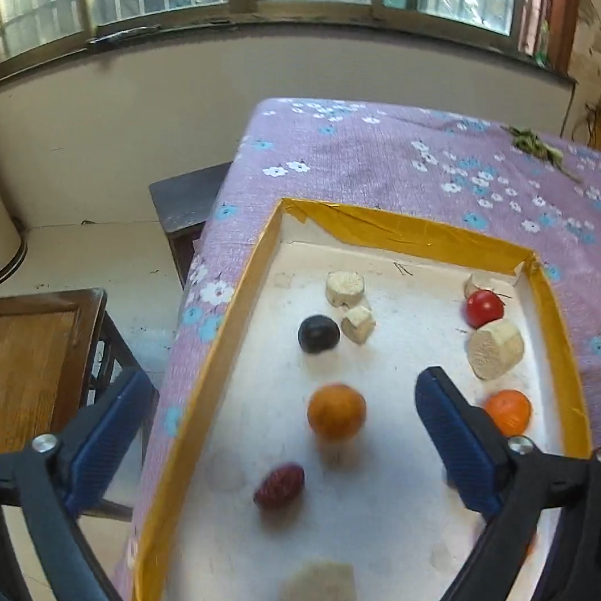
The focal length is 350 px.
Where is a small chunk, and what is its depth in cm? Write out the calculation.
Location: (357, 325)
Opposite edges: (349, 338), (368, 309)
Size in the image = √((368 - 349)² + (338 - 309)²) = 35 px
Actual size ≈ 2.3 cm
Depth = focal length · actual size / size in the image = 350 · 2.3 / 35 = 23.0 cm
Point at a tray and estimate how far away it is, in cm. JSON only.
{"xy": [379, 506], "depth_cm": 15.0}
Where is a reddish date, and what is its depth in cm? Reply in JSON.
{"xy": [281, 486], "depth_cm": 14.7}
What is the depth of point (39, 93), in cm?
106.1
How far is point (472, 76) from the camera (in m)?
1.008
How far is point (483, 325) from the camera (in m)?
0.220
